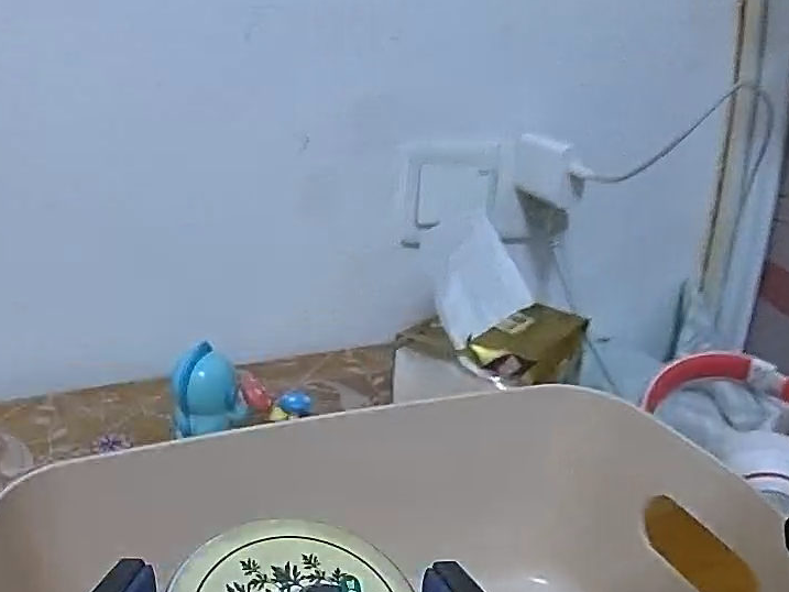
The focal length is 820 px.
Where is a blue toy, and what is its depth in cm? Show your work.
Location: (204, 381)
Edge pixels: (172, 394), (237, 381)
Size in pixels = sqrt((237 - 172)^2 + (394 - 381)^2) = 66 px
True size: about 4.3 cm
Distance from the camera = focal length * true size / size in pixels = 820 * 4.3 / 66 = 53.4 cm
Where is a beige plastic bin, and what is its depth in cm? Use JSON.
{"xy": [534, 490], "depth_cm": 40.4}
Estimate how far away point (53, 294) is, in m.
0.59
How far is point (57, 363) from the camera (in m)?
0.62
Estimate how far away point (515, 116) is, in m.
0.67
